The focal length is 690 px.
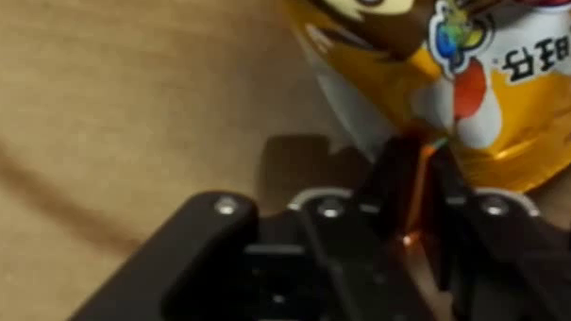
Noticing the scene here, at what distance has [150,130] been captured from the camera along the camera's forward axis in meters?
0.166

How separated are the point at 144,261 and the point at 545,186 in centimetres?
12.7

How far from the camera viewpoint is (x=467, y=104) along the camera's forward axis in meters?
0.149

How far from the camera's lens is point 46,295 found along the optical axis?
0.165m

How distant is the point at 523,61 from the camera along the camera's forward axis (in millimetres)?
150

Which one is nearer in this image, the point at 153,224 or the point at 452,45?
the point at 452,45

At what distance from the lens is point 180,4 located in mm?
165

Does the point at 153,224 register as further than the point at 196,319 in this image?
Yes

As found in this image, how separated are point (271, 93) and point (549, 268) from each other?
88 millimetres

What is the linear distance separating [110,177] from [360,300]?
88 millimetres

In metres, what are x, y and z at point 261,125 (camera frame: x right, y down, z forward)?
(-0.006, -0.009, 0.173)

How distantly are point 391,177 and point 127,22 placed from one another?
72mm

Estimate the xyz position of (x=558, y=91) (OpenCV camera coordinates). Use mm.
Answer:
(63, -16, 158)

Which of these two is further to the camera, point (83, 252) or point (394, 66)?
point (83, 252)

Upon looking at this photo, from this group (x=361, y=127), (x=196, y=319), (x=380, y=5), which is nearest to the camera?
(x=196, y=319)

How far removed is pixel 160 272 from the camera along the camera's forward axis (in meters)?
0.108

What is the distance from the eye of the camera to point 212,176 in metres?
0.172

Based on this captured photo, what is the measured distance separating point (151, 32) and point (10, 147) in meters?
0.042

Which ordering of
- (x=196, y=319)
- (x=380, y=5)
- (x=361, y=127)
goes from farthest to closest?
(x=361, y=127) > (x=380, y=5) > (x=196, y=319)

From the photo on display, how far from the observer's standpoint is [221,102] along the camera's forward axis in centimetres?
17.0

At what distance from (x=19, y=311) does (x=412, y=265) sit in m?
0.103

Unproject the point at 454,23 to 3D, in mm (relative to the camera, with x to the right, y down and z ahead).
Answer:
(34, -28, 139)

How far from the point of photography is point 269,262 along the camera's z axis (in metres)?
0.114
